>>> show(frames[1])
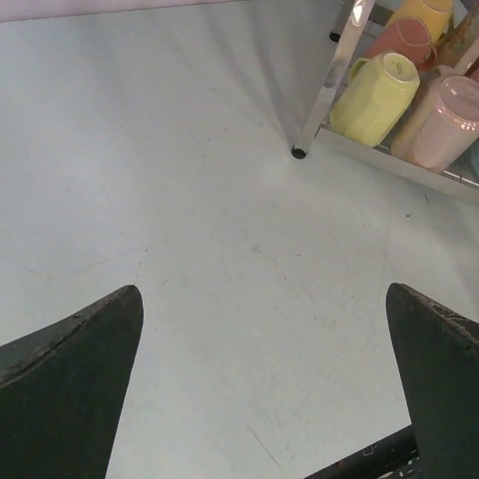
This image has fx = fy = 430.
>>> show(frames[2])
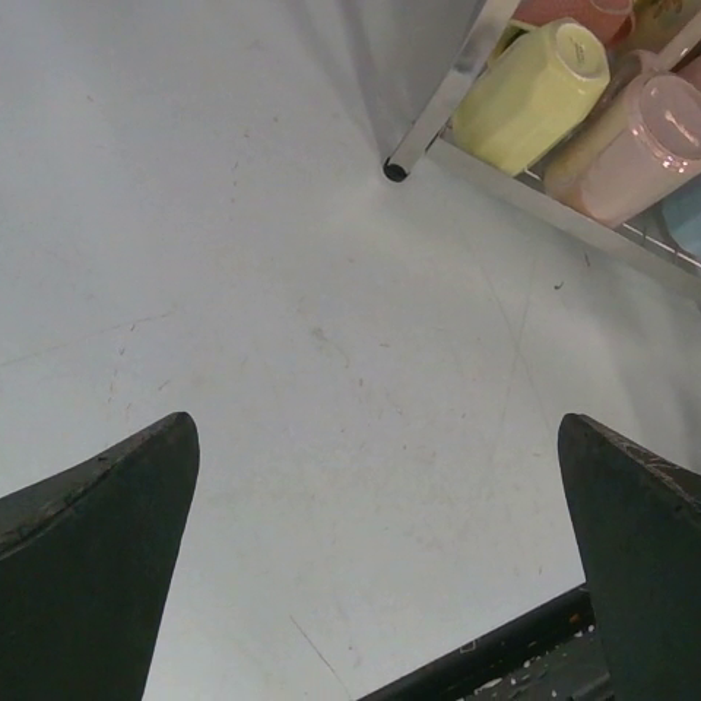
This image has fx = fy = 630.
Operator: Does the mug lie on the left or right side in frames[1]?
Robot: right
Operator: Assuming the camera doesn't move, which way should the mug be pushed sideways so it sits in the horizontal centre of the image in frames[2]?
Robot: left
